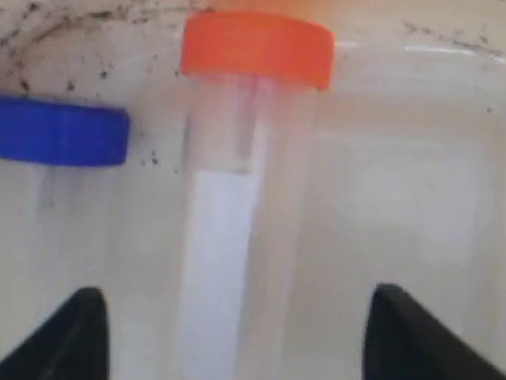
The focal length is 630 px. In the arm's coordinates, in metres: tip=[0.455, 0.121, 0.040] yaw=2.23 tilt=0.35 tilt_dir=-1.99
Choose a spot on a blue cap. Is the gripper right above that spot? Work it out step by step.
Blue cap: pixel (41, 132)
Where the gripper would land: (262, 279)
Offset right in the picture ≈ -0.051 m
Offset up in the picture ≈ 0.037 m
Picture right, in the arm's axes = (cos(yaw), sin(yaw)) = (cos(2.23), sin(2.23)) = (-0.612, 0.790)
Picture up, in the arm's axes = (-sin(yaw), cos(yaw)) = (-0.790, -0.612)
Move = offset right * picture right + offset up * picture up = -0.051 * (-0.612, 0.790) + 0.037 * (-0.790, -0.612) = (0.002, -0.063) m
Target = tip + move = (0.455, 0.121) + (0.002, -0.063) = (0.457, 0.058) m
Distance to move = sqrt(0.002^2 + (-0.063)^2) = 0.063 m
Lined up (within 0.02 m)? 0.063 >= 0.02, so no
